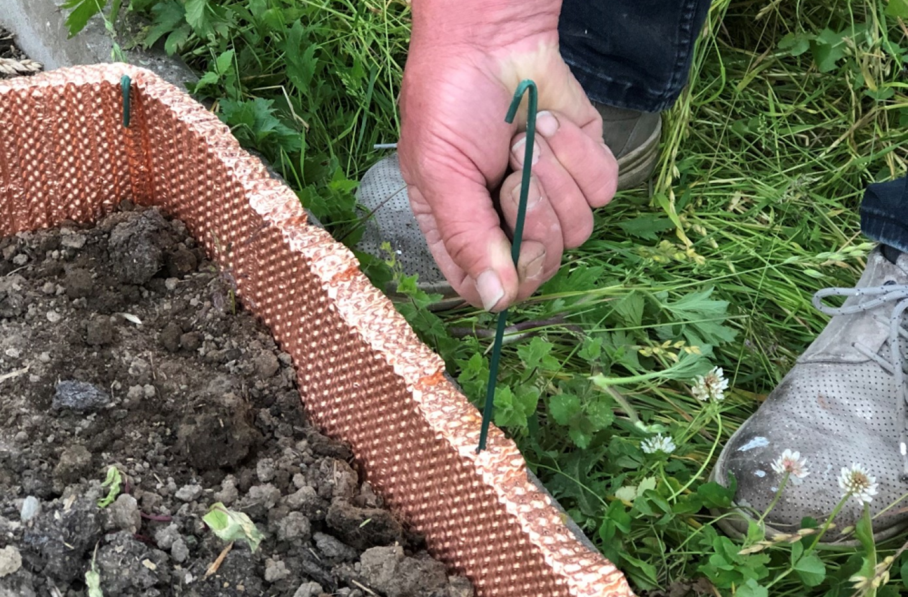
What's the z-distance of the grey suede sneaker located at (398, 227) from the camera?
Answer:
That's 0.845 metres.
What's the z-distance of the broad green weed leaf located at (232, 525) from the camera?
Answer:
That's 0.592 metres.
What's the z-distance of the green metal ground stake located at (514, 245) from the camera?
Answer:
That's 0.573 metres.
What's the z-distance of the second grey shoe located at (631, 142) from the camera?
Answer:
That's 0.920 metres.
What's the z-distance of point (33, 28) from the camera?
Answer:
That's 0.955 metres.
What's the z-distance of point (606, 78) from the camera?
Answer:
That's 0.884 metres.
